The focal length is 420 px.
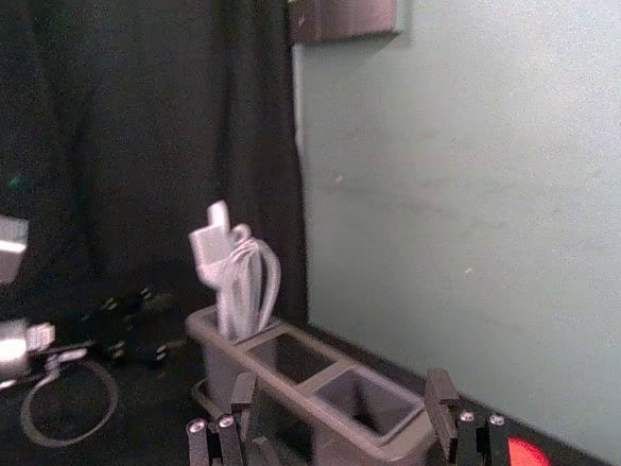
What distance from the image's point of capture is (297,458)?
0.419 metres

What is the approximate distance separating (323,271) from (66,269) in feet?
1.873

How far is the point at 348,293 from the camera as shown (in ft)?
3.366

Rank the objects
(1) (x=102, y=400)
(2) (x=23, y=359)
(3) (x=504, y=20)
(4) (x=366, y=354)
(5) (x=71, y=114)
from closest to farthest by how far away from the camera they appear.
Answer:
(2) (x=23, y=359) → (1) (x=102, y=400) → (4) (x=366, y=354) → (3) (x=504, y=20) → (5) (x=71, y=114)

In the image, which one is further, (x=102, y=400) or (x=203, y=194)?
(x=203, y=194)

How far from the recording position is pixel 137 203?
0.885m

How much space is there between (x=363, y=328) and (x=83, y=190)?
0.686 meters

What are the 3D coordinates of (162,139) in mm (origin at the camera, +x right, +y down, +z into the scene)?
(-308, -195, 872)

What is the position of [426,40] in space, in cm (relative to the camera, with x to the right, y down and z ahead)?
(20.8, -34.7, 74.5)

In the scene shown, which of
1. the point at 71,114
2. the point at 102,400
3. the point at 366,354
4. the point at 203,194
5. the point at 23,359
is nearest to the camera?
the point at 23,359

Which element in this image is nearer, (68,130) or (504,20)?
(504,20)

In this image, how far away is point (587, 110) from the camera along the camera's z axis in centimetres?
60.8

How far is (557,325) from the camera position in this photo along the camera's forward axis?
712 mm

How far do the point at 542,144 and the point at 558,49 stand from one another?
141 millimetres

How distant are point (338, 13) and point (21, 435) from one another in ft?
2.707

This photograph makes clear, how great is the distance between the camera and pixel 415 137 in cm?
80.7

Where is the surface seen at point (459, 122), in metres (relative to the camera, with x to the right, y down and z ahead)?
(0.266, -0.198, 0.743)

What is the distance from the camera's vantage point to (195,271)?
904mm

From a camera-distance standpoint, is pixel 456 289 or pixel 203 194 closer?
pixel 456 289

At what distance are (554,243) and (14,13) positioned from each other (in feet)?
3.143

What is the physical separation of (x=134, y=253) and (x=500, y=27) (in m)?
0.825

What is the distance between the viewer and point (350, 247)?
0.987 metres

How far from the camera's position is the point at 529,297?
2.406 feet
